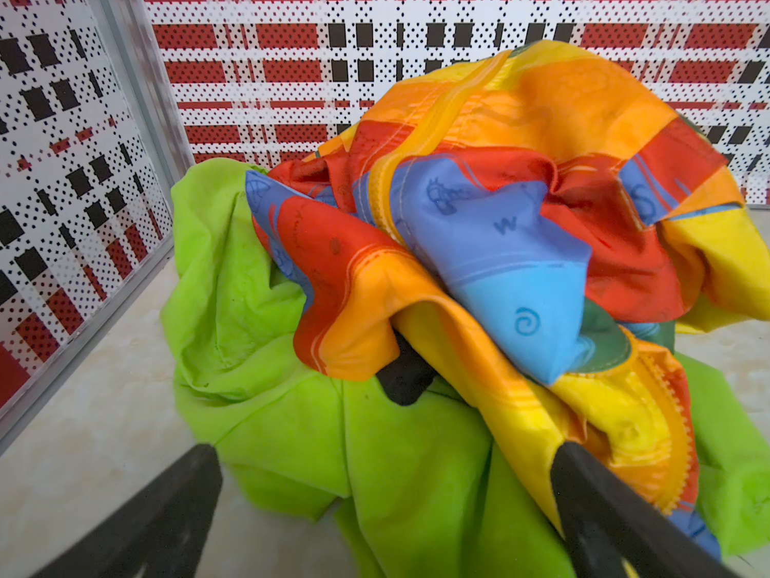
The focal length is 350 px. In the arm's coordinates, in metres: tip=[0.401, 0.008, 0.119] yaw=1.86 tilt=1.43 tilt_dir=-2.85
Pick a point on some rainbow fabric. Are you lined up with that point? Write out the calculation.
Rainbow fabric: pixel (519, 219)
Where the gripper would land if it went straight down: (384, 563)
Error right in the picture: about 0.045 m
Error up in the picture: about 0.049 m
Picture right, in the arm's axes = (cos(yaw), sin(yaw)) = (cos(1.86), sin(1.86)) = (-0.285, 0.958)
Picture up, in the arm's axes = (-sin(yaw), cos(yaw)) = (-0.958, -0.285)
Move = error right * picture right + error up * picture up = 0.045 * (-0.285, 0.958) + 0.049 * (-0.958, -0.285) = (-0.060, 0.029) m
Goal = tip + move = (0.401, 0.008) + (-0.060, 0.029) = (0.341, 0.037) m
Distance to move = sqrt((-0.060)^2 + 0.029^2) = 0.067 m
Lined up (within 0.02 m)? 0.067 >= 0.02, so no
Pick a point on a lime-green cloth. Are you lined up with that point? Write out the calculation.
Lime-green cloth: pixel (314, 442)
Where the gripper would land if it went straight down: (384, 563)
Error right in the picture: about -0.033 m
Error up in the picture: about 0.045 m
Picture right, in the arm's axes = (cos(yaw), sin(yaw)) = (cos(1.86), sin(1.86)) = (-0.285, 0.958)
Picture up, in the arm's axes = (-sin(yaw), cos(yaw)) = (-0.958, -0.285)
Move = error right * picture right + error up * picture up = -0.033 * (-0.285, 0.958) + 0.045 * (-0.958, -0.285) = (-0.034, -0.044) m
Goal = tip + move = (0.401, 0.008) + (-0.034, -0.044) = (0.367, -0.036) m
Distance to move = sqrt((-0.034)^2 + (-0.044)^2) = 0.056 m
Lined up (within 0.02 m)? 0.056 >= 0.02, so no
